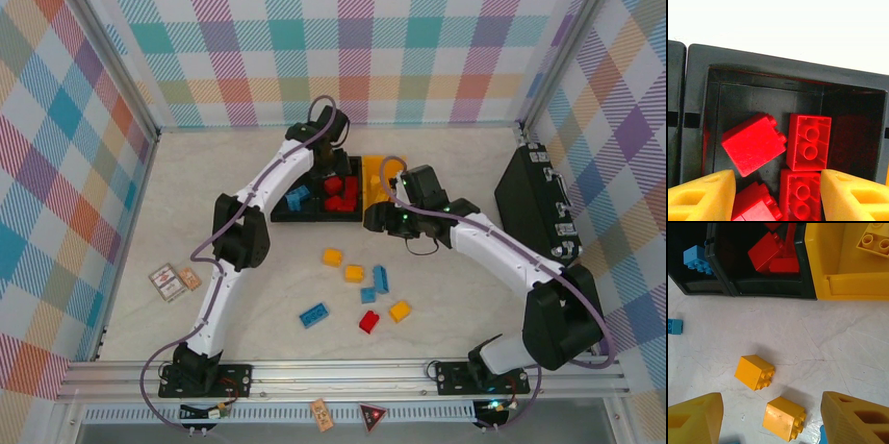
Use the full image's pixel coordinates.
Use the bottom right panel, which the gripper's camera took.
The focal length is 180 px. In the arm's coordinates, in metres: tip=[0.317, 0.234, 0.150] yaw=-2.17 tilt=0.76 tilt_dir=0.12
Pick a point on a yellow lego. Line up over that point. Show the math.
Yellow lego: pixel (784, 418)
Where the gripper would land: (833, 372)
Gap right in the image ~ -0.049 m
Gap up in the image ~ -0.053 m
Image right, in the arm's axes = (cos(yaw), sin(yaw)) = (cos(-2.17), sin(-2.17)) = (-0.564, -0.826)
Image up, in the arm's axes = (-sin(yaw), cos(yaw)) = (0.826, -0.564)
Move = gap right * image right + gap up * image up = -0.049 * (-0.564, -0.826) + (-0.053) * (0.826, -0.564) = (-0.016, 0.070) m
New position = tip + move = (0.317, 0.234) + (-0.016, 0.070) = (0.301, 0.304) m
Length of the move = sqrt((-0.016)**2 + 0.070**2) = 0.072 m
Lined up to begin with (within 0.02 m)? 0.072 >= 0.02, so no
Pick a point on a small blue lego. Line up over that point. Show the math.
Small blue lego: pixel (673, 326)
Where the gripper would land: (833, 372)
Gap right in the image ~ -0.300 m
Gap up in the image ~ 0.074 m
Image right, in the arm's axes = (cos(yaw), sin(yaw)) = (cos(-2.17), sin(-2.17)) = (-0.564, -0.826)
Image up, in the arm's axes = (-sin(yaw), cos(yaw)) = (0.826, -0.564)
Move = gap right * image right + gap up * image up = -0.300 * (-0.564, -0.826) + 0.074 * (0.826, -0.564) = (0.230, 0.206) m
New position = tip + move = (0.317, 0.234) + (0.230, 0.206) = (0.547, 0.440) m
Length of the move = sqrt(0.230**2 + 0.206**2) = 0.309 m
Lined up to begin with (within 0.02 m)? 0.309 >= 0.02, so no
